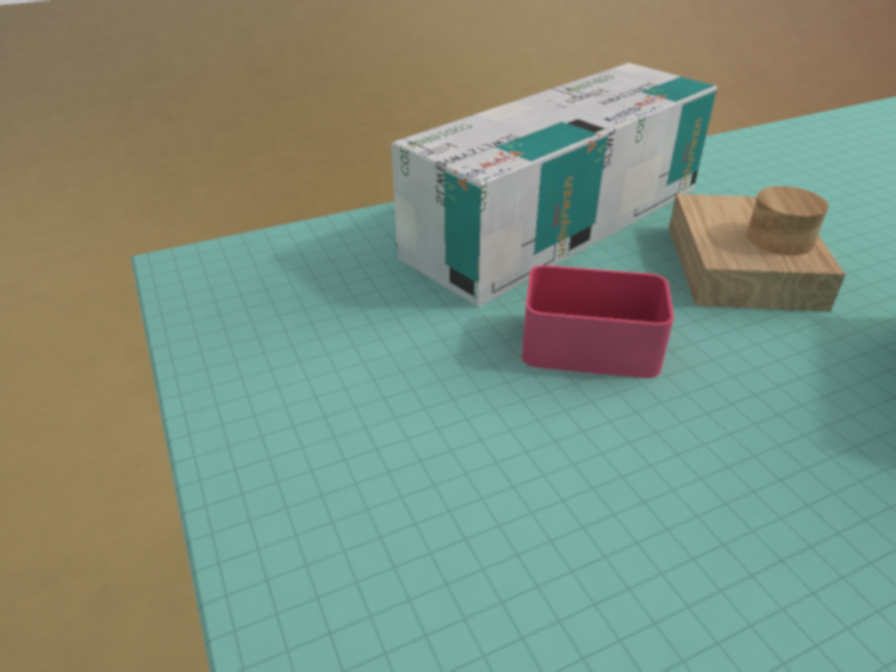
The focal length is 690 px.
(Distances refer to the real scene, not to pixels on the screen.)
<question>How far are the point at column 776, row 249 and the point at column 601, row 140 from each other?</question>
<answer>4.3in</answer>
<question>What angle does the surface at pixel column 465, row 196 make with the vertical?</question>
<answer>0°</answer>
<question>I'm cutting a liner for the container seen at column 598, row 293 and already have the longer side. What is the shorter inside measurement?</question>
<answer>1.6in</answer>
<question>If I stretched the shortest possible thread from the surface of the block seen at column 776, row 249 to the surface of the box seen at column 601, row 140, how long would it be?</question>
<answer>0.7in</answer>
